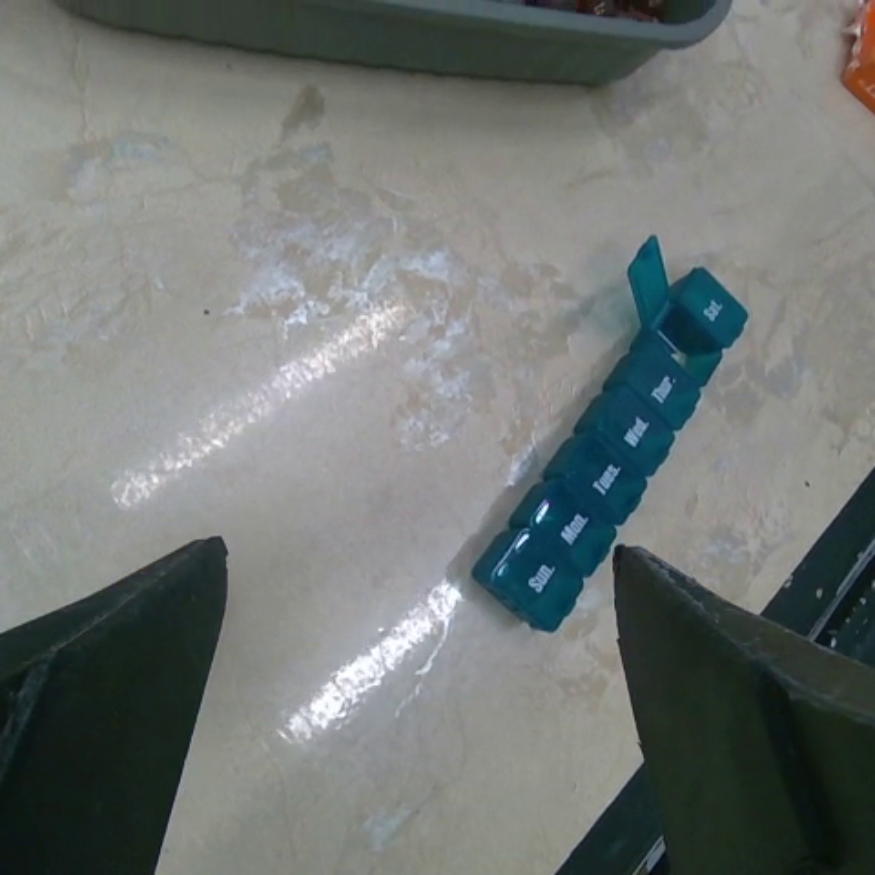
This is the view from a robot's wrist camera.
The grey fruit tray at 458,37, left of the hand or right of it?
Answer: Right.
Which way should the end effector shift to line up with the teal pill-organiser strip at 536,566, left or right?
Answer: Right.
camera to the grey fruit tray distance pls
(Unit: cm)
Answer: 30.7cm.
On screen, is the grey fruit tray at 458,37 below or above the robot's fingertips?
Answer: Above.
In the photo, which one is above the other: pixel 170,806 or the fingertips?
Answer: The fingertips.
